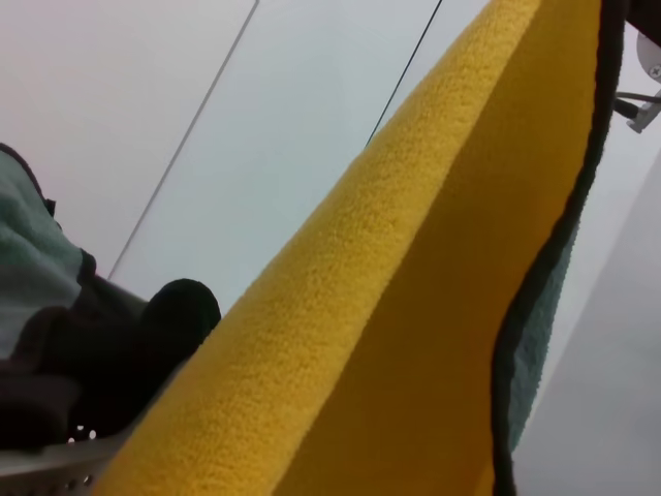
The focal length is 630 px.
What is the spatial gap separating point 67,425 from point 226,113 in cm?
48.0

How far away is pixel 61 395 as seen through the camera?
0.615 feet

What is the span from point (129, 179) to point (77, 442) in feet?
1.251

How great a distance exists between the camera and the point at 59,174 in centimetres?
49.6

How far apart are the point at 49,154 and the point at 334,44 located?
1.267 feet

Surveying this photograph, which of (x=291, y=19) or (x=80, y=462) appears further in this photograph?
(x=291, y=19)

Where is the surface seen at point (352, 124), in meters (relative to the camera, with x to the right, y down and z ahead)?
(0.040, -0.174, 0.864)

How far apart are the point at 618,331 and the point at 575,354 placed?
7.1 centimetres

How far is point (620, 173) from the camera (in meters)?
0.894

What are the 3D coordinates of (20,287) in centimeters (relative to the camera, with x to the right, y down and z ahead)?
(-13.6, 1.6, 28.6)

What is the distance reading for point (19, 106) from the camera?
1.466 feet

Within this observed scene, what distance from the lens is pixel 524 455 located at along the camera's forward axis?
907 mm

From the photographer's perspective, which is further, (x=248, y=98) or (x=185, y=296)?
(x=248, y=98)

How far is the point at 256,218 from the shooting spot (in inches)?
29.53

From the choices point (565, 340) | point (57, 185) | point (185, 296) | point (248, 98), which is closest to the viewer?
point (185, 296)

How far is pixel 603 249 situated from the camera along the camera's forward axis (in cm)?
88.9

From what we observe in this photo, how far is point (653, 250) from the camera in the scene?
92.4 cm

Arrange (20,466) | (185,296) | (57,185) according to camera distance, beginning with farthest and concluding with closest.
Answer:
(57,185) → (185,296) → (20,466)

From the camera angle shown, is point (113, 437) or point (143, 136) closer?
point (113, 437)

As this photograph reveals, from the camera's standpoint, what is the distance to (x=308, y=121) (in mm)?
766

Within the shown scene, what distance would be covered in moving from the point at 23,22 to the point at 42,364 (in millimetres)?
302

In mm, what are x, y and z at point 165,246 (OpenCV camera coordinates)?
(-158, -5, 630)

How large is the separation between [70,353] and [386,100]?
2.479 feet
